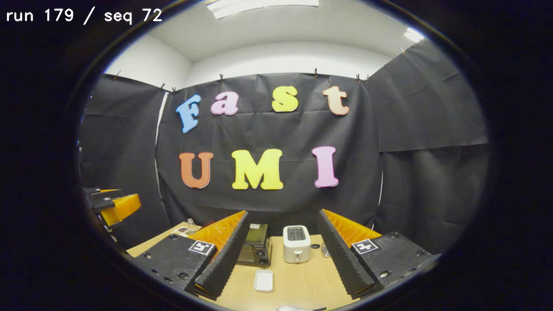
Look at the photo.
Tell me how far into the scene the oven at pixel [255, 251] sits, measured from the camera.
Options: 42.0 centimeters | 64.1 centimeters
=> 42.0 centimeters
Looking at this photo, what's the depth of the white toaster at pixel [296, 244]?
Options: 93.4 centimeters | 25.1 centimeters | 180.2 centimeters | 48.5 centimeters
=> 48.5 centimeters
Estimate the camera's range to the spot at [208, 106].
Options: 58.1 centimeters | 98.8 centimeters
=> 98.8 centimeters
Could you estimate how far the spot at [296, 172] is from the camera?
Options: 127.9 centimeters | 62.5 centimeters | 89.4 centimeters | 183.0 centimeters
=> 89.4 centimeters
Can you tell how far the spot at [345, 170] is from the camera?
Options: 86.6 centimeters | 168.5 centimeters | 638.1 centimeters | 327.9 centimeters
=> 86.6 centimeters
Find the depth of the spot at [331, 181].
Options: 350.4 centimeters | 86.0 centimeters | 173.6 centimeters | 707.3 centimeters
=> 86.0 centimeters
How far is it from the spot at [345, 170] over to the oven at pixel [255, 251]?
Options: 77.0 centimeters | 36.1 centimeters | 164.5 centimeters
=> 77.0 centimeters
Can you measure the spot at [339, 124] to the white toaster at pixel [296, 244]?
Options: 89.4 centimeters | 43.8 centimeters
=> 89.4 centimeters
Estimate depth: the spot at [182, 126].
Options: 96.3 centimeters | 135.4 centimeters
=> 96.3 centimeters
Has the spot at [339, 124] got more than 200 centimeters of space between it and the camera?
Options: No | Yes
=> No
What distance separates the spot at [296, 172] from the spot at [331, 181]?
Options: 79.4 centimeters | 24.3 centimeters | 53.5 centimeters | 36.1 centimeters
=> 24.3 centimeters
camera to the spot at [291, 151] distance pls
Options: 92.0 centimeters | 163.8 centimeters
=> 92.0 centimeters
